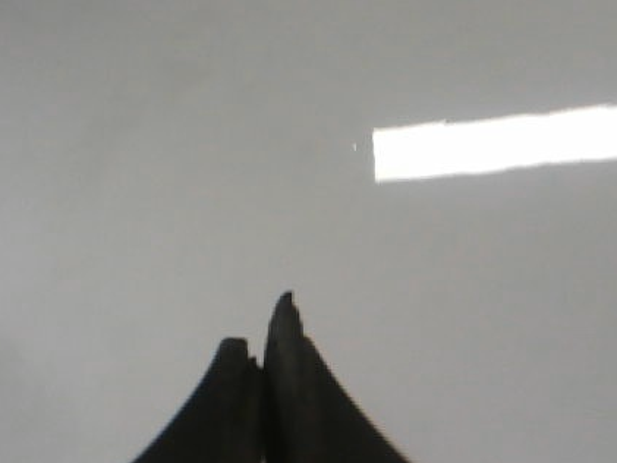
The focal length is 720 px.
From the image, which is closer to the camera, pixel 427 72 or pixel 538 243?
pixel 538 243

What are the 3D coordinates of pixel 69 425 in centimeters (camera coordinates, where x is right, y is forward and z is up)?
(-15.6, 46.8, -12.7)

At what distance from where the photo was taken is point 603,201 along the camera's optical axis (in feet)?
1.695

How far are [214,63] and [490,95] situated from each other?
8.63 inches

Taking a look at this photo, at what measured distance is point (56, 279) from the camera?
51.4 cm

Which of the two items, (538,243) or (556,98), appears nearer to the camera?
(538,243)

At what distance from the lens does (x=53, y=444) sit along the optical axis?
1.521 ft

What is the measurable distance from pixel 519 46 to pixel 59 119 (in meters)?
0.368

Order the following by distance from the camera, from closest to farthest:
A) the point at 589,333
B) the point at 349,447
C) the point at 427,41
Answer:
the point at 349,447 < the point at 589,333 < the point at 427,41

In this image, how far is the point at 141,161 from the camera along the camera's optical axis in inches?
21.72

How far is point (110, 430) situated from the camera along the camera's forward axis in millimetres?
466

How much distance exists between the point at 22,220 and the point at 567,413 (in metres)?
0.401

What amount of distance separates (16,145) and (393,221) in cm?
30.2

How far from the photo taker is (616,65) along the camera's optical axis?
562 millimetres

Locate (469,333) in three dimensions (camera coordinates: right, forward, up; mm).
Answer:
(106, 483, -67)

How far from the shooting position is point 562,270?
1.631 feet

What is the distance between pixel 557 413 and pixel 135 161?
345 mm

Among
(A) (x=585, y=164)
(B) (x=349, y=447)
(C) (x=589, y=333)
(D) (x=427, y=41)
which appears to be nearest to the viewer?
(B) (x=349, y=447)

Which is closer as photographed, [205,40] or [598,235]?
[598,235]

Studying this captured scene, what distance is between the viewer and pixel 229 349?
0.107 metres

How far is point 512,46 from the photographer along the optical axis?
1.889 feet

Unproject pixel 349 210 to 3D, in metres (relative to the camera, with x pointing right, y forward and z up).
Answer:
(0.030, 0.524, 0.015)

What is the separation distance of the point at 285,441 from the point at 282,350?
26 millimetres
